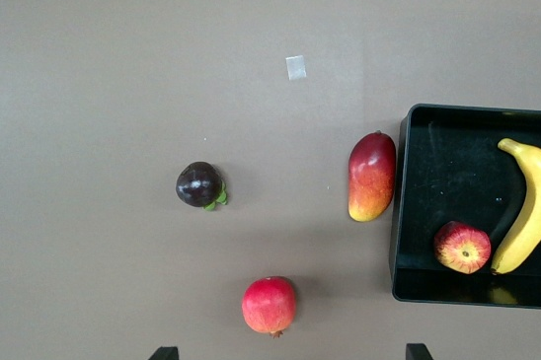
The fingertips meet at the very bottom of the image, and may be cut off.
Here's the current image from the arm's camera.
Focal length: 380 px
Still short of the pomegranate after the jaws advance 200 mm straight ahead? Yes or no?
yes
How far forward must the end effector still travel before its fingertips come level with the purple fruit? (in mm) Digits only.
351
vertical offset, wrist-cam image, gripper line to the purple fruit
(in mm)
64 up
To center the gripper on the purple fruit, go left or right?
left
